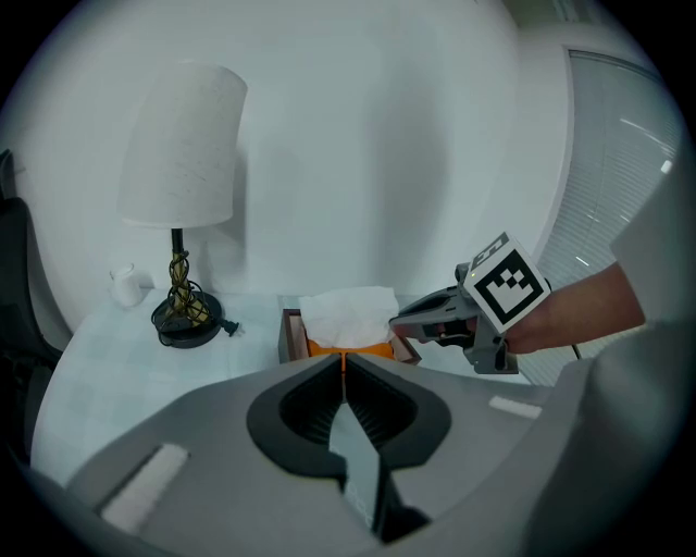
### What's the distance from my viewpoint to pixel (394,272)?
Options: 115 cm | 56 cm
56 cm

### At what distance from the camera does pixel (407,250) appear?
Options: 108 cm | 223 cm | 460 cm | 52 cm
52 cm

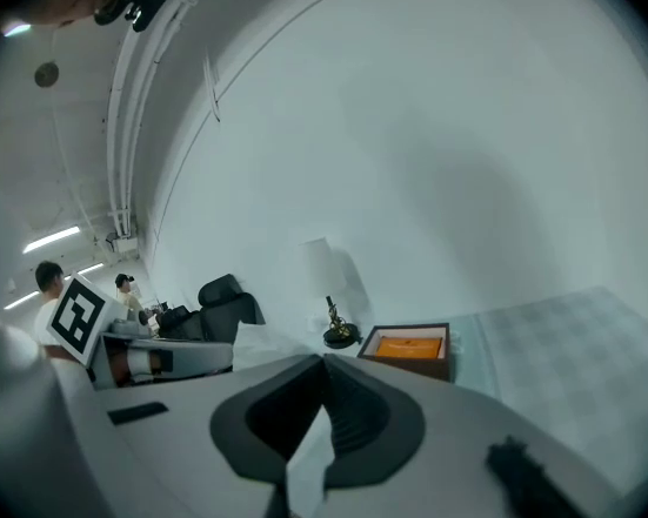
### What's the distance from my viewpoint to pixel (264,200)?
Options: 45 cm | 26 cm | 77 cm
77 cm

### At what distance from the camera does pixel (353,127) appear?
Options: 5 cm | 50 cm | 11 cm | 24 cm
50 cm

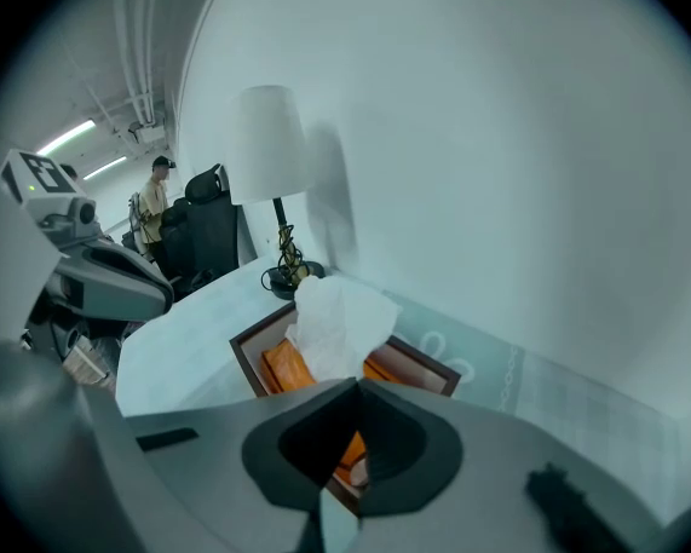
### What's the distance from my viewpoint to pixel (444,145)?
Options: 19 cm | 9 cm | 39 cm
19 cm

### At what distance from the camera does pixel (441,344) appear?
Options: 52 cm | 25 cm | 36 cm
25 cm

